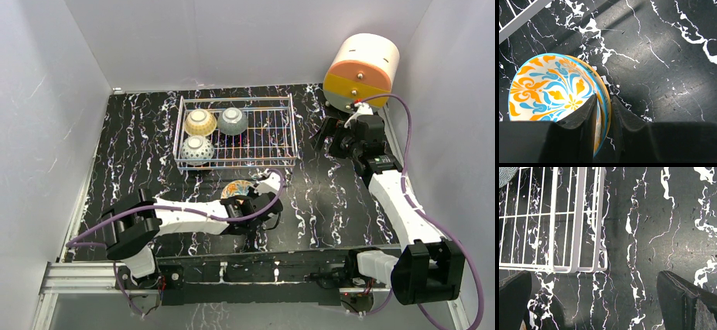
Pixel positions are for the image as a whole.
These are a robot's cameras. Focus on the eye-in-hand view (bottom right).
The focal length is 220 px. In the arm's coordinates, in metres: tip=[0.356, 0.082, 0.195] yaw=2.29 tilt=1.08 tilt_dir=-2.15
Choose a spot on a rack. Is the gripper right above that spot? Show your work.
Rack: at (578, 198)
Where the gripper would land: (652, 277)
Error right in the picture ≈ -0.059 m
Error up in the picture ≈ 0.089 m
Picture right, in the arm's axes = (cos(yaw), sin(yaw)) = (cos(2.29), sin(2.29)) = (-0.659, 0.752)
Picture up, in the arm's axes = (-sin(yaw), cos(yaw)) = (-0.752, -0.659)
Move = error right × picture right + error up × picture up = -0.059 × (-0.659, 0.752) + 0.089 × (-0.752, -0.659) = (-0.028, -0.103) m
Target = tip + move = (0.356, 0.082) + (-0.028, -0.103) = (0.328, -0.021) m
Distance to move = √((-0.028)² + (-0.103)²) = 0.107 m
Lined up (within 0.02 m)? 0.107 ≥ 0.02, so no
